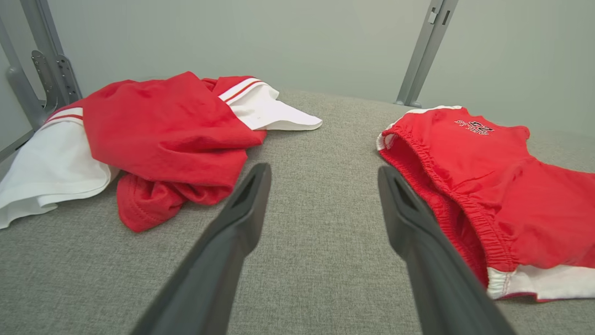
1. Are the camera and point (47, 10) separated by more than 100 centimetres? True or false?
false
